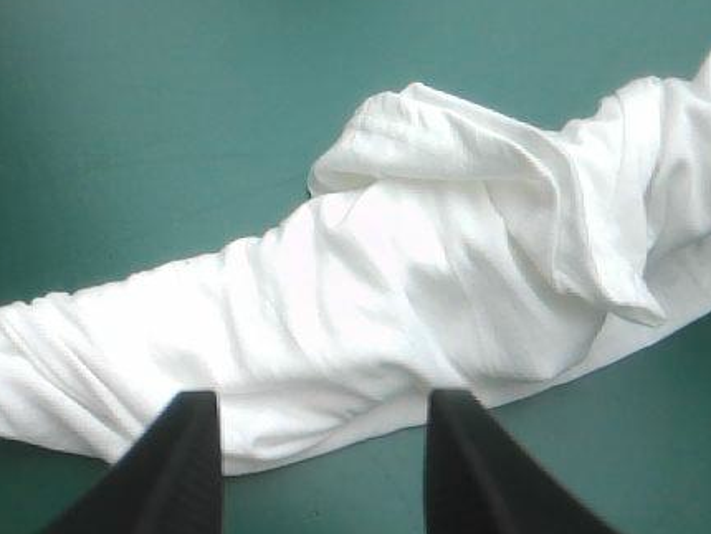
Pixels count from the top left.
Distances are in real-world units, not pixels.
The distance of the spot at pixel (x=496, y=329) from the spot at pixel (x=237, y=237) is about 12.9 centimeters.
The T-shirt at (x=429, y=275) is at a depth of 32.7 centimeters.
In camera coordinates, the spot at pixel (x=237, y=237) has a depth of 38.2 centimeters.
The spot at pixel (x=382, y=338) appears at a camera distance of 33.1 centimeters.
